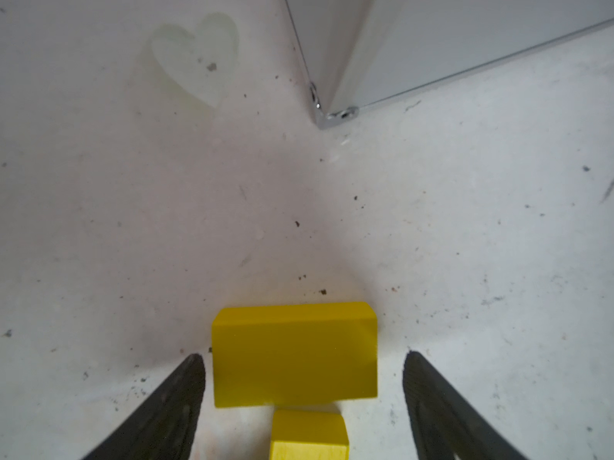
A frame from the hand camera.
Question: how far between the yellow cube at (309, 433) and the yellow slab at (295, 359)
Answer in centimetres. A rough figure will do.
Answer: Between the yellow cube at (309, 433) and the yellow slab at (295, 359), the distance is 3 centimetres.

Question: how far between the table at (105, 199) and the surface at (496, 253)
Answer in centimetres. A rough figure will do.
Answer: Between the table at (105, 199) and the surface at (496, 253), the distance is 16 centimetres.

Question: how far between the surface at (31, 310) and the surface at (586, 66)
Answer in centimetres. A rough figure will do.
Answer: Between the surface at (31, 310) and the surface at (586, 66), the distance is 25 centimetres.

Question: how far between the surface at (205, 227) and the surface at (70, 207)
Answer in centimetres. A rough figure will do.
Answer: Between the surface at (205, 227) and the surface at (70, 207), the distance is 5 centimetres.

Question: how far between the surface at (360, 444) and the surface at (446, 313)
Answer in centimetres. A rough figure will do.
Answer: Between the surface at (360, 444) and the surface at (446, 313), the distance is 7 centimetres.

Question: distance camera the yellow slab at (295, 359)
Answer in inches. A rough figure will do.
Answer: The camera is separated from the yellow slab at (295, 359) by 4 inches.

